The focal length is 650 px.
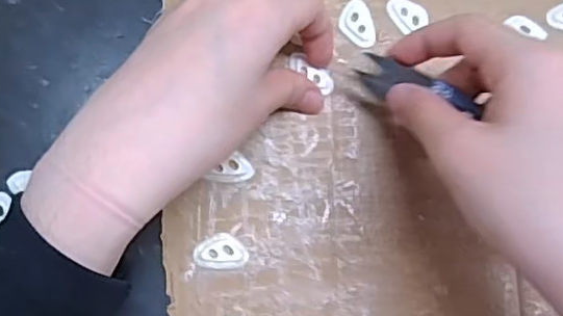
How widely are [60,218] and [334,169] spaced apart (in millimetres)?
144

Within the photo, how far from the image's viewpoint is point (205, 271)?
302mm

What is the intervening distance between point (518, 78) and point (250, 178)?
0.414 feet

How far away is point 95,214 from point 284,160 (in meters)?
0.117

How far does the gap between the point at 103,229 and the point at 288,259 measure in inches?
4.32

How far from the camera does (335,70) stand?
33.2 cm

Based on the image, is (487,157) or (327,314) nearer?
(487,157)

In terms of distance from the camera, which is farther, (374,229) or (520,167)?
(374,229)

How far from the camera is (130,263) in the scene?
0.976 feet

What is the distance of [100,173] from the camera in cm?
22.7

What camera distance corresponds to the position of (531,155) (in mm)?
238

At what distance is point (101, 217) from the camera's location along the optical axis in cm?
22.6

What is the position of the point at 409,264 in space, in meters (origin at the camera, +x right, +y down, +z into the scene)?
(0.060, 0.050, 0.317)

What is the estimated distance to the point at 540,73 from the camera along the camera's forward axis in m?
0.247

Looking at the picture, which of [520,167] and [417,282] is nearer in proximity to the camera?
[520,167]

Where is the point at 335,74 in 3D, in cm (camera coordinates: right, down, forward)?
(2.6, -4.2, 33.1)

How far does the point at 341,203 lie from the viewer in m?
0.319

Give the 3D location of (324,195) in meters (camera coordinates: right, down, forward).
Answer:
(0.020, 0.018, 0.319)

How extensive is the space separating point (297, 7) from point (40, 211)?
0.136m

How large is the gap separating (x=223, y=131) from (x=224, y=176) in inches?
2.40

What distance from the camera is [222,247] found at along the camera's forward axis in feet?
0.998
